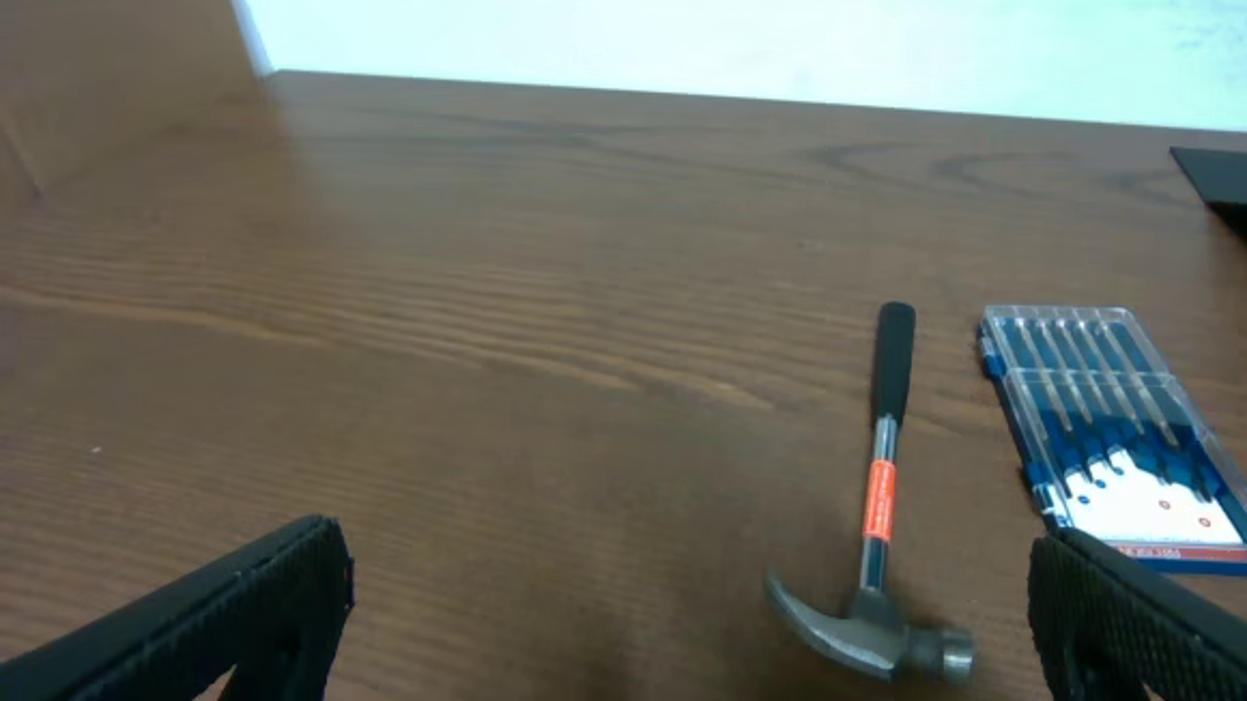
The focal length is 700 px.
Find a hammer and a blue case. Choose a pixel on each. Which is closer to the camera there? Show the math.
Hammer: at (867, 639), depth: about 21.1 cm
Blue case: at (1134, 478), depth: about 26.6 cm
Compare the depths: 21.1 < 26.6
Closer to the camera: hammer
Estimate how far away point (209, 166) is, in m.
0.516
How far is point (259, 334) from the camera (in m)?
0.356
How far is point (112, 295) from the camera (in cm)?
38.7
